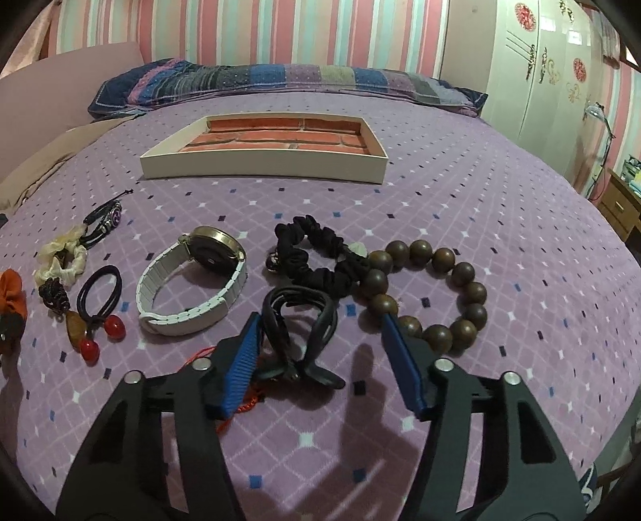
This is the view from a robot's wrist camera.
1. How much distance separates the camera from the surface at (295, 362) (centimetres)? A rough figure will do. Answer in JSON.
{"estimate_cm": 10}
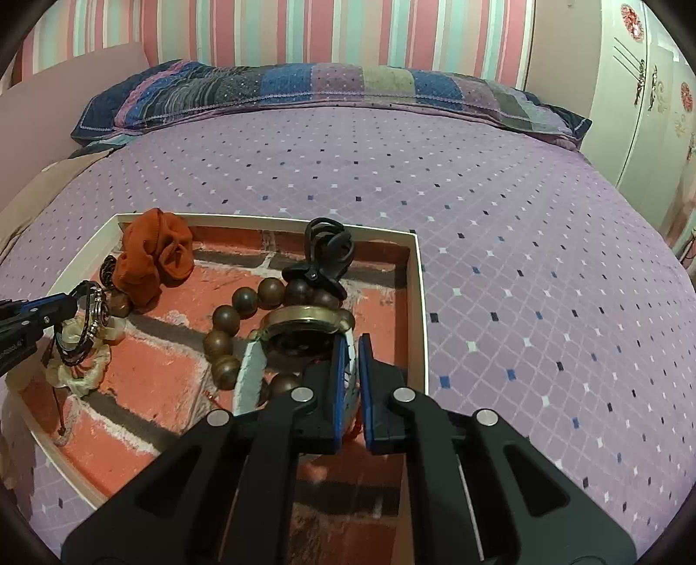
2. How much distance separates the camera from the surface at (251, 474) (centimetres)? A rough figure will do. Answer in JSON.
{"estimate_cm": 4}
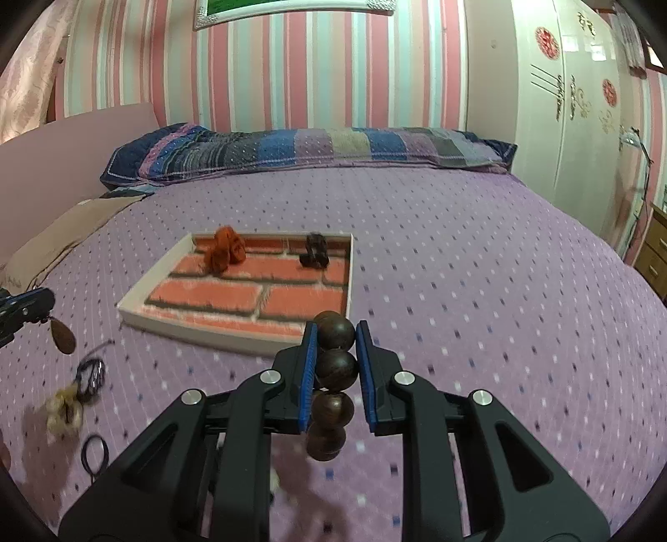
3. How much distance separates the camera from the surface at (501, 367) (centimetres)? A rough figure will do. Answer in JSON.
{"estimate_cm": 24}
